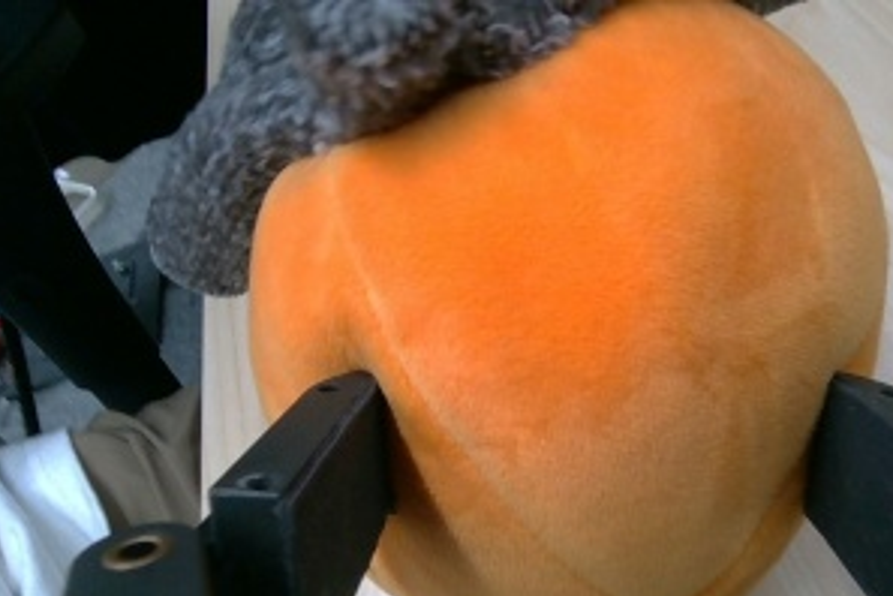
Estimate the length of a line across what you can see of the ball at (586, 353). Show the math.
Real size: about 7.2 cm
Endpoints: (405, 440), (883, 213)
Apparent size = sqrt((883 - 405)^2 + (440 - 213)^2) = 529 px
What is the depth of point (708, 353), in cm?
7.7
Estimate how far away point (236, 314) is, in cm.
23.0
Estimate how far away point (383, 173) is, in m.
0.098
